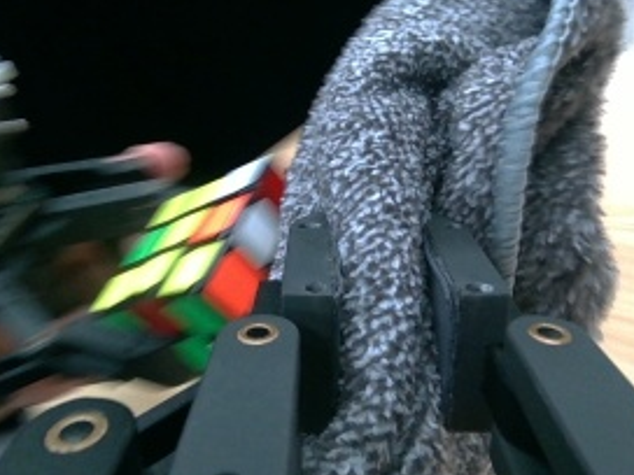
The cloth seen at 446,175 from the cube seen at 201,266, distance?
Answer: 0.080 m
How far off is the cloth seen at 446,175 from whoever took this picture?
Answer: 0.096 m
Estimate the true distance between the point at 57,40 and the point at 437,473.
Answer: 0.862 m
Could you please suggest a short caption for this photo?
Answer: A black gripper holds a fuzzy grey cloth beside a blurred, colourful puzzle cube.
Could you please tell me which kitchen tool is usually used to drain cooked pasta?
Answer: A colander
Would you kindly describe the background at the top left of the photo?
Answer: Very dark, almost black
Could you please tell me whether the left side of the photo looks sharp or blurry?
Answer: Blurry
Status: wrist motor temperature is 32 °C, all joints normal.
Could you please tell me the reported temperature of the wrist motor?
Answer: The wrist motor temperature is reported as 32 °C.
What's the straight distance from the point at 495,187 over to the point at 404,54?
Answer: 0.030 m
